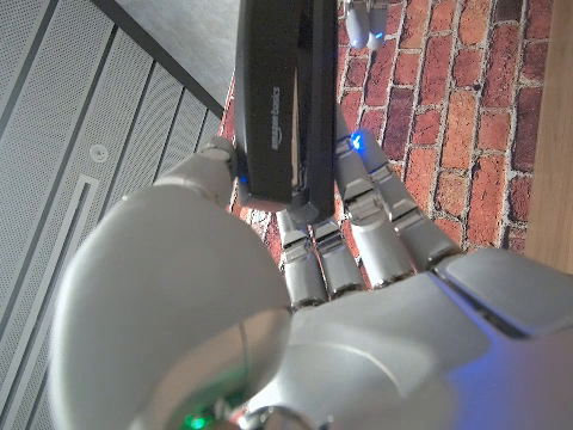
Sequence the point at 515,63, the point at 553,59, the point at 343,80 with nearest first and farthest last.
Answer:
the point at 553,59 → the point at 515,63 → the point at 343,80

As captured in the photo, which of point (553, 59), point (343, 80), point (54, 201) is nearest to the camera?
point (553, 59)

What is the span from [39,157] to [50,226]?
0.821 ft

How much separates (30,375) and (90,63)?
3.916 ft

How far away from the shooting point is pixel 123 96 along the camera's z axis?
4.262 feet

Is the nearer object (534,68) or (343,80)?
(534,68)

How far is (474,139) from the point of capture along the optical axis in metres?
0.589

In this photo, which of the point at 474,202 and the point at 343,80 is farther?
the point at 343,80

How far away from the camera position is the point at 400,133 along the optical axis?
664 millimetres

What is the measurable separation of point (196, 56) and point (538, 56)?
1378 millimetres

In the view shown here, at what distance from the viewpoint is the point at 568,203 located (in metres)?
0.375

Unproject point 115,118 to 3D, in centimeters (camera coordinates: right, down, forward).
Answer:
(-78.6, -40.6, 128.3)

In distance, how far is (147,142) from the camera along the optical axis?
1.420 m

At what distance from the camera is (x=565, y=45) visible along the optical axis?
0.477 meters

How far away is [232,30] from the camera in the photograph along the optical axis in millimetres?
1168

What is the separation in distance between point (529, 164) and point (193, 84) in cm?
161.8

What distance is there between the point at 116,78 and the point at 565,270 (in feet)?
5.283

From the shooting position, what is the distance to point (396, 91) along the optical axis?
69.4cm

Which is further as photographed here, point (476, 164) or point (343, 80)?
point (343, 80)

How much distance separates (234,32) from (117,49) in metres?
0.541

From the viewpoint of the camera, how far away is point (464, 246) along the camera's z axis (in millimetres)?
549

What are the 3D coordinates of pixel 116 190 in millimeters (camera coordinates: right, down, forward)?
(-808, -105, 1318)

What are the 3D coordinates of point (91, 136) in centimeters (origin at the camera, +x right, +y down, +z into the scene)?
(-84.4, -31.0, 121.1)
